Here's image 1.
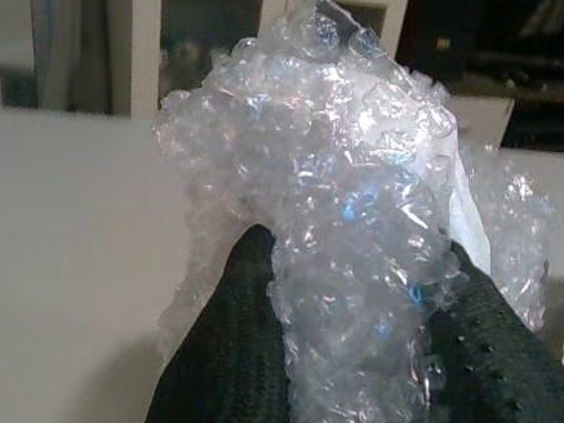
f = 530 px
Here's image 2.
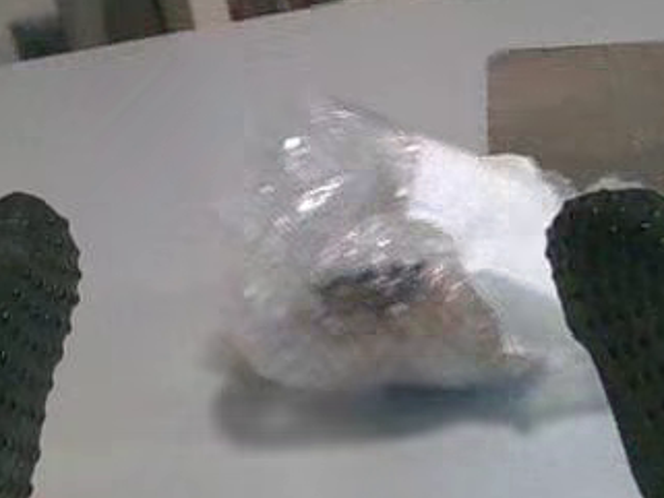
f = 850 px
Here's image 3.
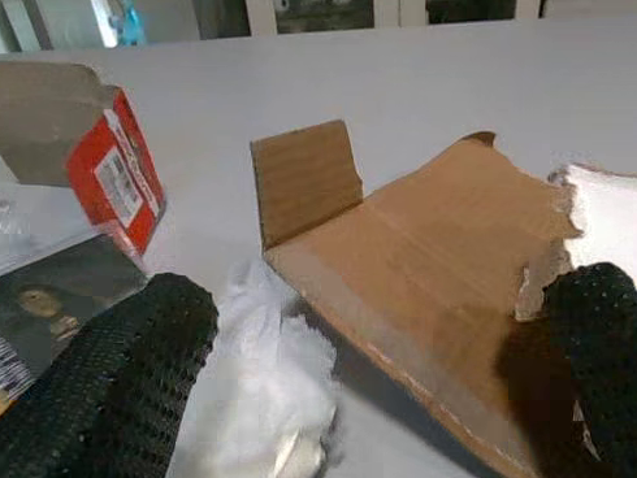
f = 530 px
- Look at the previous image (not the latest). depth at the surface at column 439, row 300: 20.0 centimeters
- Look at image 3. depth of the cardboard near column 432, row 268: 16.4 centimeters
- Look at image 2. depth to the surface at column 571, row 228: 10.0 centimeters
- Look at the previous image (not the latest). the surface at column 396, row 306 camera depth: 20.0 centimeters
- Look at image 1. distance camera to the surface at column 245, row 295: 7.4 centimeters
